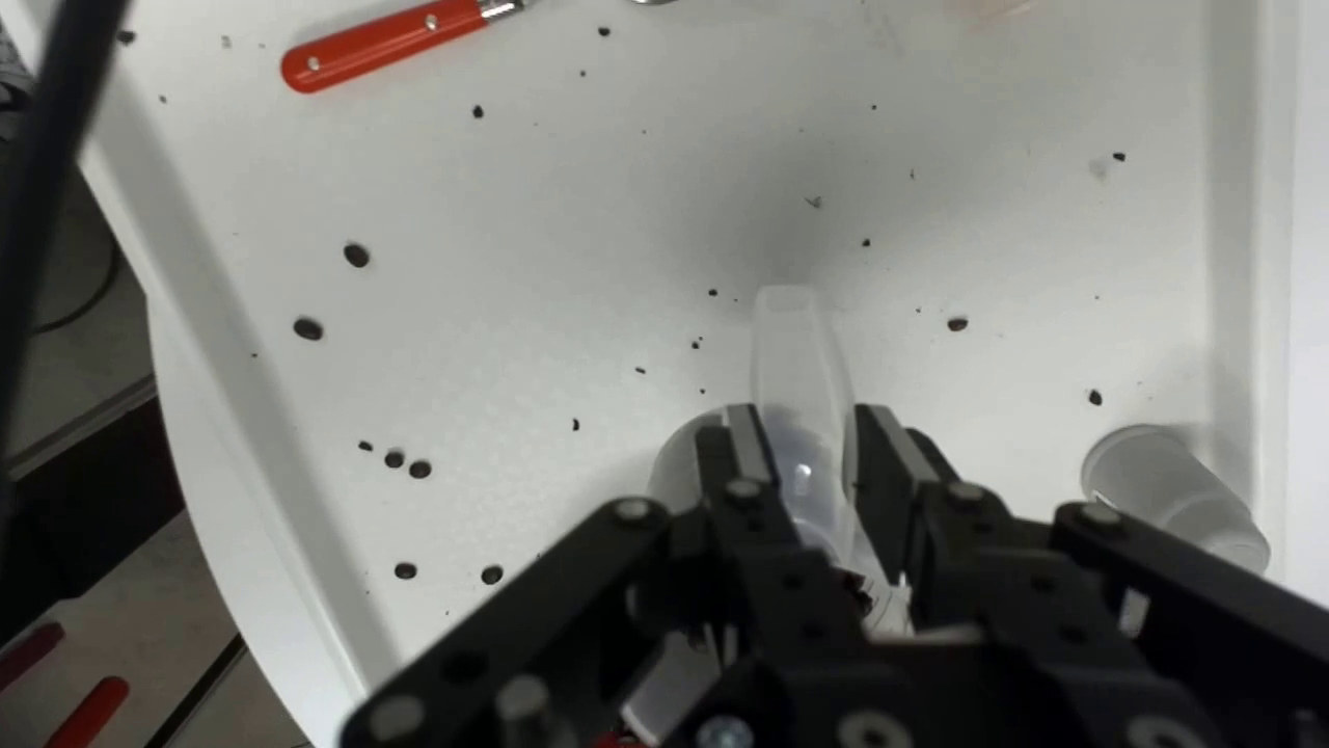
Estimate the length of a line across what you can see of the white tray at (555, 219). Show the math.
True size: about 48.4 cm
Edge pixels: (172, 349), (1285, 349)
Size in pixels = 1285 - 172 = 1113 px
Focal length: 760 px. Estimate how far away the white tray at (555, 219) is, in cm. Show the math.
Distance from the camera = focal length * true size / size in pixels = 760 * 48.4 / 1113 = 33.0 cm
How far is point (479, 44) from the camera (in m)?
0.297
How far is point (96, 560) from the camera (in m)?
0.527
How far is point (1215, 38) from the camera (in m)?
0.284
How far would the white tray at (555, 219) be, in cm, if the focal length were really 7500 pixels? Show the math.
Distance from the camera = focal length * true size / size in pixels = 7500 * 48.4 / 1113 = 326.1 cm
